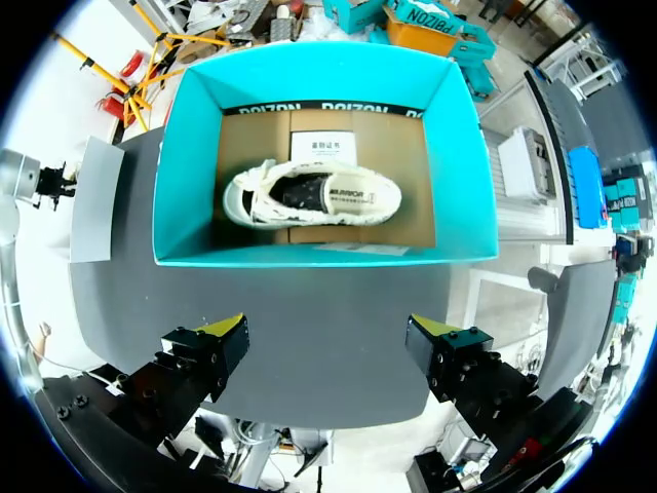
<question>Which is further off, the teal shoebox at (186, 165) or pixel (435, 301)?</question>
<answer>pixel (435, 301)</answer>
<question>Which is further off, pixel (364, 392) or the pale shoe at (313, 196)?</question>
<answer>pixel (364, 392)</answer>
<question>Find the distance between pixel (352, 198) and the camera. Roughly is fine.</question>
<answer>31 centimeters</answer>
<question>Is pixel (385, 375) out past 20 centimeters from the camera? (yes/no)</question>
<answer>yes</answer>
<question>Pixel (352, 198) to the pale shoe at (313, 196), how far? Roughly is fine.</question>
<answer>7 centimeters</answer>
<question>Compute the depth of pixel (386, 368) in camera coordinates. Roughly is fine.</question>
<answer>35 centimeters</answer>
